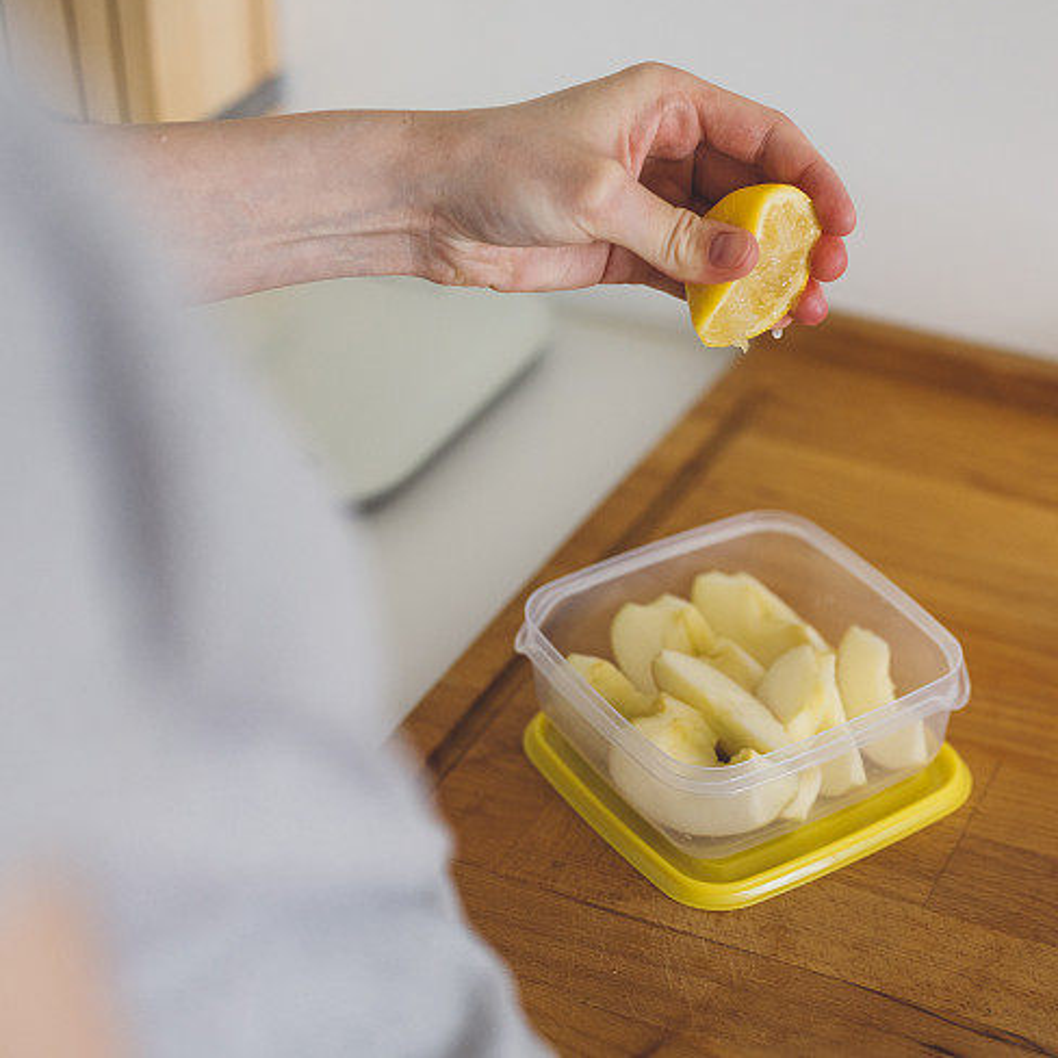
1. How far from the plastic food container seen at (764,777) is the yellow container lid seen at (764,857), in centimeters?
4.7 cm
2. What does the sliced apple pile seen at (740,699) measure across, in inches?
3.9 in
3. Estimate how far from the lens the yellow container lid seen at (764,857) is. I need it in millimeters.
920 mm
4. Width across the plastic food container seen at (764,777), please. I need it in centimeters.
13.6 cm
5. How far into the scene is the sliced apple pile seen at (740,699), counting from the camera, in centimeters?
91.7 cm
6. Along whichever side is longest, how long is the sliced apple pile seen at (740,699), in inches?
5.7 in
